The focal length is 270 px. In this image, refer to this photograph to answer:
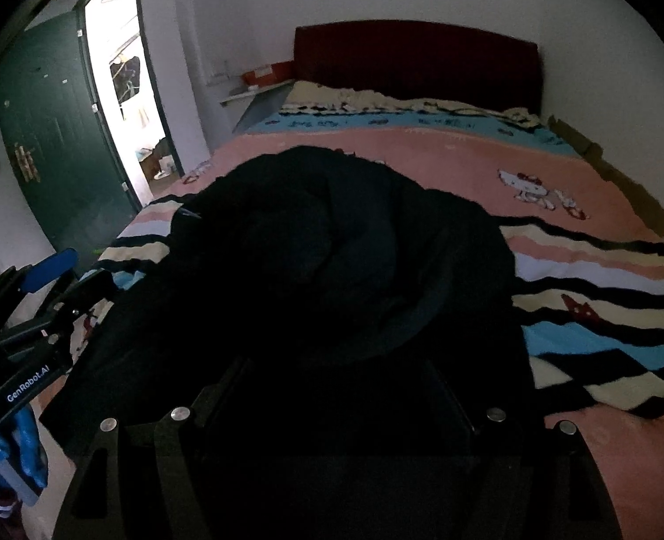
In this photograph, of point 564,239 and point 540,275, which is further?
point 564,239

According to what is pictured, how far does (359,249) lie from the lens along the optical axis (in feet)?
0.768

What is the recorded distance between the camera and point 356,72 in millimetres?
1274

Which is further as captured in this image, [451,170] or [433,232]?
[451,170]

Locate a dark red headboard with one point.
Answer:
(420, 61)

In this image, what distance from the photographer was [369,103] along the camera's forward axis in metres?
1.220

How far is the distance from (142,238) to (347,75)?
142.5 centimetres

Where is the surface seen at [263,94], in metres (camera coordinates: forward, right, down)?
(1.318, -0.400, -1.031)

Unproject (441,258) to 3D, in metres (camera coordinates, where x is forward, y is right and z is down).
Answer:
(0.234, 0.099, -0.012)

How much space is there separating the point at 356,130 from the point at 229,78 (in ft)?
3.178

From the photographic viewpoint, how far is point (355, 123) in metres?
1.005

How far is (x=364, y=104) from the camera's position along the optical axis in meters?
1.215

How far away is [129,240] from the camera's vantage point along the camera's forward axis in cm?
52.9

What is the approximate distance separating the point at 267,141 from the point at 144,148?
251.9 centimetres

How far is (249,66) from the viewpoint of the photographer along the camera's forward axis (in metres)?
1.313

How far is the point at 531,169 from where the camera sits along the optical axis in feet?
2.084

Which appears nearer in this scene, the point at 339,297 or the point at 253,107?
the point at 339,297

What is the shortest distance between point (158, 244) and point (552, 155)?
1255 mm

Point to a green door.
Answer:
(54, 141)
